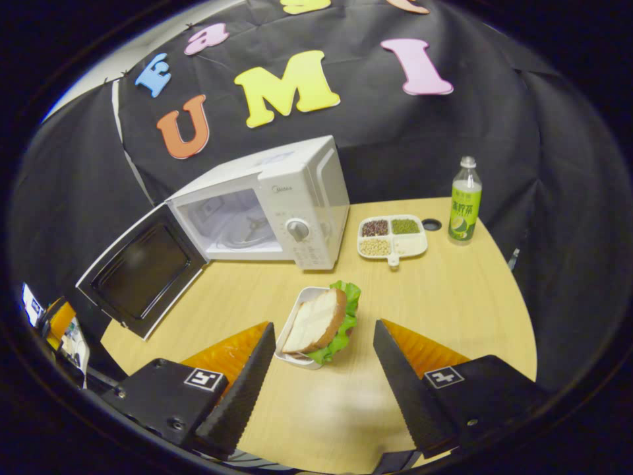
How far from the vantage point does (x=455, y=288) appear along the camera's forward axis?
13.25 inches

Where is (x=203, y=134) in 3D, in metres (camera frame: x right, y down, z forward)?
(-0.496, -0.519, 0.732)

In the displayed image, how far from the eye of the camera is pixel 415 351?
9.2cm

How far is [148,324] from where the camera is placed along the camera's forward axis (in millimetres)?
374

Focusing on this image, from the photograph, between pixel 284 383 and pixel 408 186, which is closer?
pixel 284 383

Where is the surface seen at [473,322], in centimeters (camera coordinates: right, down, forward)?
(27.1, 16.3, 26.1)

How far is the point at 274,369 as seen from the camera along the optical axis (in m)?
0.286

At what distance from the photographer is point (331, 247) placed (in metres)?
0.438

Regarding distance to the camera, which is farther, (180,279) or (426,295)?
(180,279)

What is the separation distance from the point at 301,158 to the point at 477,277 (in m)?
0.438

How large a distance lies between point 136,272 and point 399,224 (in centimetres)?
69.4

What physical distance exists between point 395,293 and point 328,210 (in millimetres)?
231

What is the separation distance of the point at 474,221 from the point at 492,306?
8.37 inches

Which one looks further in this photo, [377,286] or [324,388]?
[377,286]

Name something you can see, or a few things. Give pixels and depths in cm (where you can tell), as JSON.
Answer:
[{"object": "small white box", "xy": [300, 361]}, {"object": "sandwich", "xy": [321, 319]}, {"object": "green bottle", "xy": [465, 200], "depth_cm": 35.5}]

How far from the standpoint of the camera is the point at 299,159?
1.178ft

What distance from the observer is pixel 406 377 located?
0.075m

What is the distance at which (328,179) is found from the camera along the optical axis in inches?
17.08
